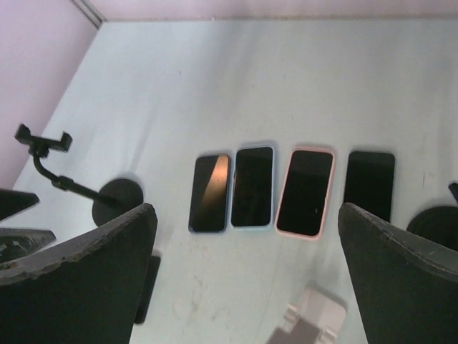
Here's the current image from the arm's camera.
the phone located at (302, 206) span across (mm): 72
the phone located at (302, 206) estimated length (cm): 14.9
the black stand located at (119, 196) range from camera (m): 0.604
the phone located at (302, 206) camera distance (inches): 19.4
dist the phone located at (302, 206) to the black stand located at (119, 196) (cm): 35.8
